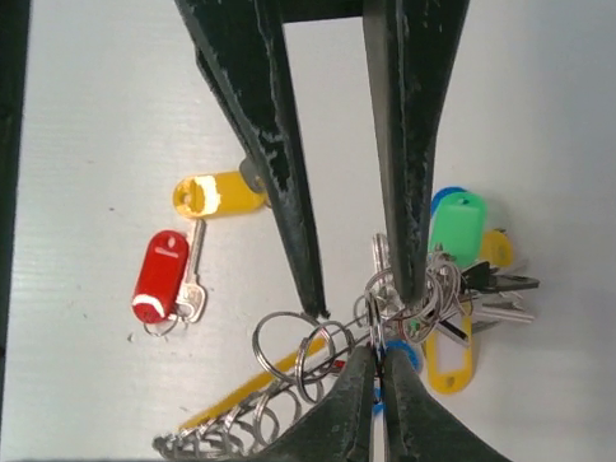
- If the image were rotated by two quarter turns, would the yellow-tagged key at (210,194) sit on the right or left?
(a) left
(b) right
- (b)
- Along the image's horizontal, which way should someone push the yellow-tagged key at (210,194) to move it toward the yellow tag at (449,377), right or left?
(a) right
(b) left
- (a)
- If the red tag at (168,247) and the yellow tag at (449,377) traded places in a tray, with the yellow tag at (449,377) moving to where the red tag at (168,247) is, which way in the image would the yellow tag at (449,377) move, left or right?
(a) right
(b) left
- (b)
- Numbering the items starting from the image's left edge, which gets number 1, the red tag at (168,247) or the green tag at (461,211)?
(a) the red tag
(b) the green tag
- (a)
